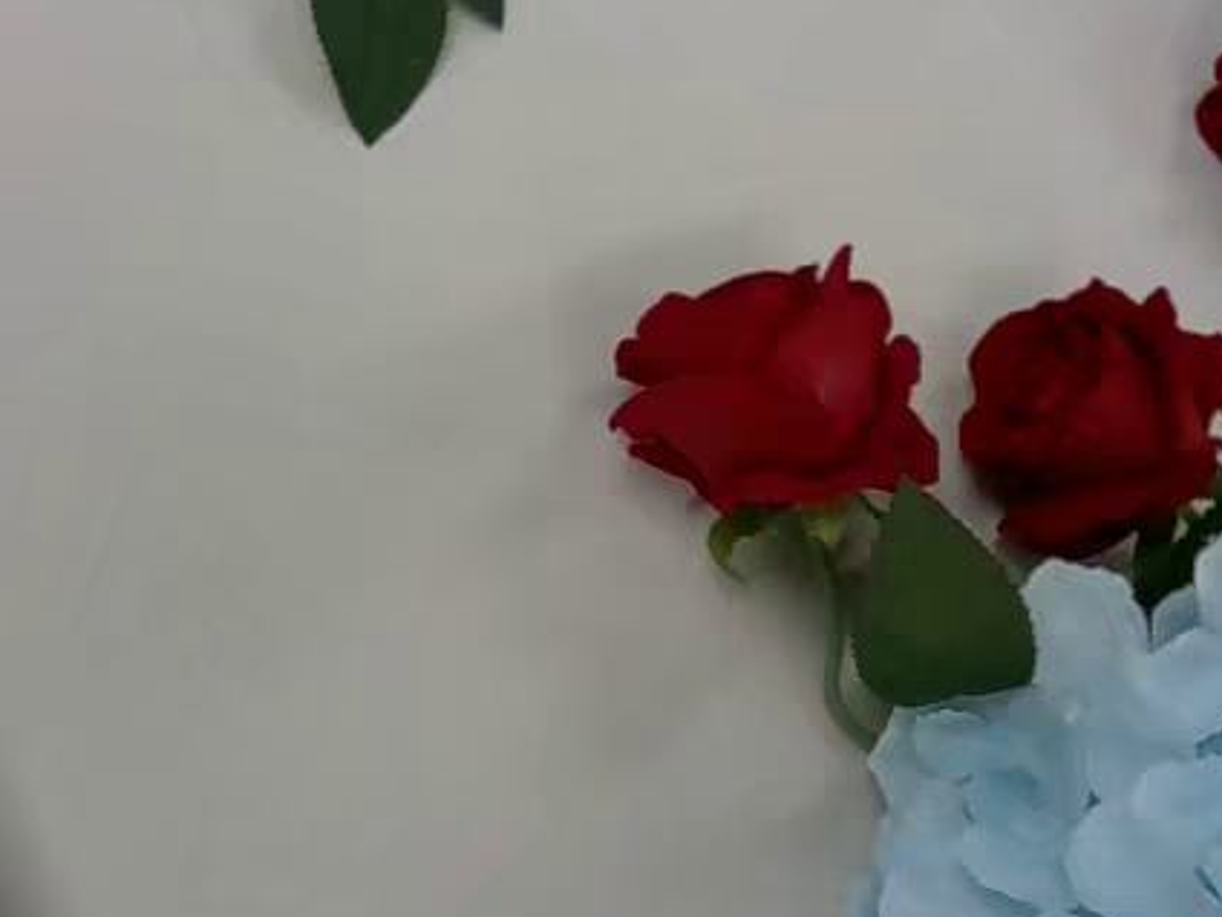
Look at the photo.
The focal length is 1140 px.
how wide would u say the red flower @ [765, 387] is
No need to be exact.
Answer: Approximately 6 cm.
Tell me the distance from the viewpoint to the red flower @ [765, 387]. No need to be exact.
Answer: Approximately 28 cm.
